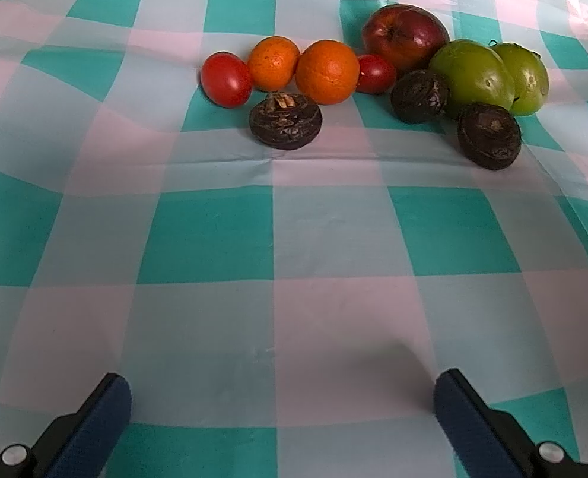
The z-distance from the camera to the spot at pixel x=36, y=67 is 0.139 meters.
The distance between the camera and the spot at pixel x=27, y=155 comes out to 0.147 meters.
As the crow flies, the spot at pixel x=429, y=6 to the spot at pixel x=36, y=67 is 0.309 meters.
